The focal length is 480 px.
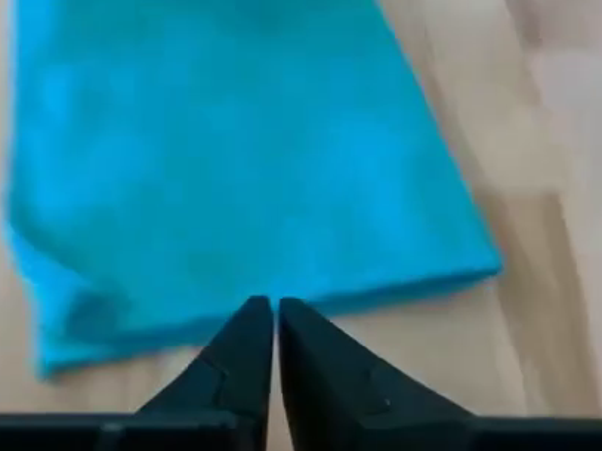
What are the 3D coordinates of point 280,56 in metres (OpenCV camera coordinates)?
(-0.009, -0.066, 0.189)

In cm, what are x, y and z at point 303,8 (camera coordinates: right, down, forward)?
(0.1, -9.1, 20.3)

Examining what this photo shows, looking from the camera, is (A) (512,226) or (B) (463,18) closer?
(A) (512,226)

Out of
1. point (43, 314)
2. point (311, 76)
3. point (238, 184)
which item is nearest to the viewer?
point (43, 314)

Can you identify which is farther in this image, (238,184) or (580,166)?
(580,166)

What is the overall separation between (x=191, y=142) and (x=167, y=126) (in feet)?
0.036

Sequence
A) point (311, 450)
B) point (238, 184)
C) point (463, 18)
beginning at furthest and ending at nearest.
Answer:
1. point (463, 18)
2. point (238, 184)
3. point (311, 450)

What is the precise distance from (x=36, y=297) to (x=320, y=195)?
0.095 metres

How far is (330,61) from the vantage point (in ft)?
0.628

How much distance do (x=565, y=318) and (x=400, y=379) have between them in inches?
4.56

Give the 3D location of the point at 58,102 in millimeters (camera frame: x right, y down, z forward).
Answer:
(-87, -44, 163)

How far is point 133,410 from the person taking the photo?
126 mm

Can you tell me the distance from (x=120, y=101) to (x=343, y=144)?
0.082 m

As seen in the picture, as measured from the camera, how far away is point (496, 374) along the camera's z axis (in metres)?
0.150

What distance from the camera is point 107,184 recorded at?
152 millimetres

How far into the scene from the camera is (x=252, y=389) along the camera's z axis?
0.063 meters

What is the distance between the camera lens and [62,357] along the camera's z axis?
4.95 inches

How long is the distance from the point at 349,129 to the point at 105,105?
0.289 feet

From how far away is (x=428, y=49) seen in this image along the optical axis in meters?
0.210

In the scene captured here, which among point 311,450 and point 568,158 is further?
point 568,158

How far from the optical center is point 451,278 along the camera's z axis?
15.7cm

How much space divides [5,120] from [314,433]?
156 millimetres

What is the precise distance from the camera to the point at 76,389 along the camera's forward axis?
126 millimetres
